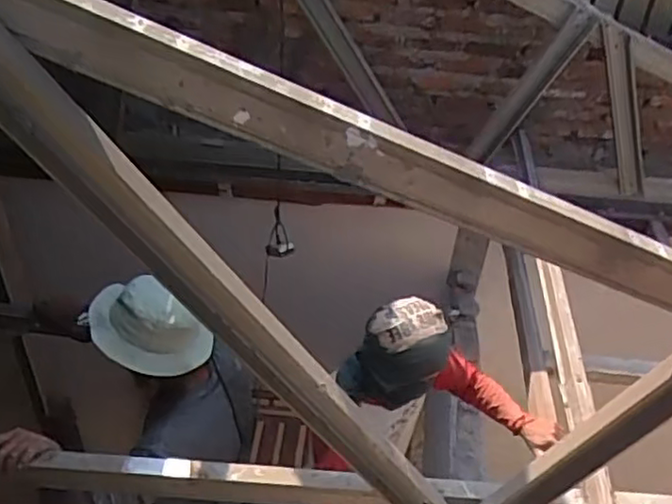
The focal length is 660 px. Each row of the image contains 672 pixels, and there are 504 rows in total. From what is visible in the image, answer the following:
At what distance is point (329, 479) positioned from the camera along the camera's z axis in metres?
1.24

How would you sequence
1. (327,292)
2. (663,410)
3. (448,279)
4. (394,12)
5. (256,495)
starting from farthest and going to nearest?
(448,279)
(327,292)
(394,12)
(256,495)
(663,410)

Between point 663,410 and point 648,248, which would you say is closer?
point 648,248

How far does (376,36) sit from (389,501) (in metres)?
1.59

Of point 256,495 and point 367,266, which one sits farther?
point 367,266

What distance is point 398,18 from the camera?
2230 millimetres

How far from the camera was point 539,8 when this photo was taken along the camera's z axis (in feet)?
6.82

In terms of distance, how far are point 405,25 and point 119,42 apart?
1.64 m

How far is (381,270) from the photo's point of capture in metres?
2.57

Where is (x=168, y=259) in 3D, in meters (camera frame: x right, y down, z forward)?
(-0.227, 0.011, 0.904)

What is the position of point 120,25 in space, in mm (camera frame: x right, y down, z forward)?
(-233, -243, 744)

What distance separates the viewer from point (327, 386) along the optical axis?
1.01 m

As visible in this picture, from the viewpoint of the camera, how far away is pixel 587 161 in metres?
2.39

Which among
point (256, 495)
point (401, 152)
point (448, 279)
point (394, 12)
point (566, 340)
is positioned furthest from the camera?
point (448, 279)

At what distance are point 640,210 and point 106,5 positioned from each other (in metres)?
2.13

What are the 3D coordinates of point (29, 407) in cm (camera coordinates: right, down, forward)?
(-101.7, 51.9, 219.2)

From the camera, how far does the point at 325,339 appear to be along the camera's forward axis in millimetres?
2441

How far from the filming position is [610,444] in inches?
40.84

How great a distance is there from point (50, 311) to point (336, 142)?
1.46 metres

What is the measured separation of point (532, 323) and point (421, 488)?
2.777 feet

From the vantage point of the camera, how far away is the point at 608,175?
2352 millimetres

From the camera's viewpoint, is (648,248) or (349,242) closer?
(648,248)

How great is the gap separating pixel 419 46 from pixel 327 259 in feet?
2.62
